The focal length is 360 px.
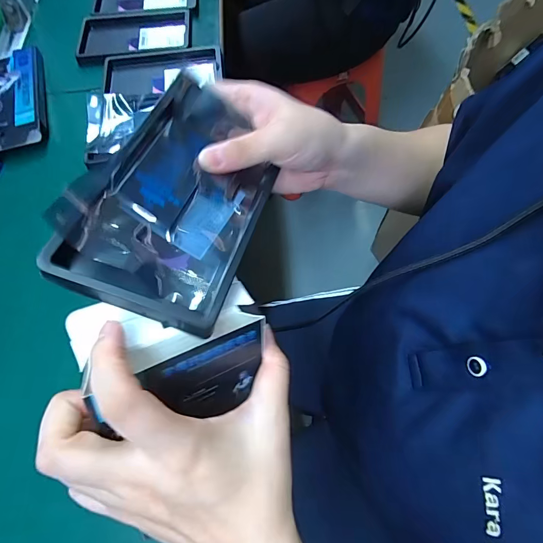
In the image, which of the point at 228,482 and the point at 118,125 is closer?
the point at 228,482

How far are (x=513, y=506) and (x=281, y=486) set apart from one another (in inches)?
4.72

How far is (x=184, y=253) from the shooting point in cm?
21.7

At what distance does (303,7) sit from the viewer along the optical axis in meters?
0.726

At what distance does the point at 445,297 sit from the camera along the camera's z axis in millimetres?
248

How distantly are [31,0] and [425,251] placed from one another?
72.4cm

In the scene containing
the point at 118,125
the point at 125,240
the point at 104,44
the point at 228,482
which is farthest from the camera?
the point at 104,44

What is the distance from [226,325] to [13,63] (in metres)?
0.543

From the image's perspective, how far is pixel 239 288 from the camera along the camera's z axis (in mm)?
219

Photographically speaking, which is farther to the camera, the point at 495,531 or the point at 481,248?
the point at 481,248

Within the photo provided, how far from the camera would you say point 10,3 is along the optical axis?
54.4 cm

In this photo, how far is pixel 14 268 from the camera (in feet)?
1.411

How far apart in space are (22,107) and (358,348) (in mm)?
492

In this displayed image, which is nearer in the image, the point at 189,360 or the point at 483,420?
the point at 189,360

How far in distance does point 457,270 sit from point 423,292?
29mm

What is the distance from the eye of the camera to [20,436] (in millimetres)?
407

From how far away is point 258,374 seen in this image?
0.707 feet

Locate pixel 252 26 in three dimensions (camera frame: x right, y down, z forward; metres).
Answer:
(-0.041, -0.528, 0.776)

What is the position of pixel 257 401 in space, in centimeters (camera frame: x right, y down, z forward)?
(-0.8, 7.4, 20.6)

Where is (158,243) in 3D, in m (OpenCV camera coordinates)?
(-0.066, -0.016, 0.211)

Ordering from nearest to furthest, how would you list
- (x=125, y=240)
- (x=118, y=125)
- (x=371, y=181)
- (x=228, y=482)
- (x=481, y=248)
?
(x=228, y=482) → (x=125, y=240) → (x=481, y=248) → (x=371, y=181) → (x=118, y=125)

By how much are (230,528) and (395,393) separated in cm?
15.1

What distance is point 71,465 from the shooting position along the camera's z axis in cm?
15.9
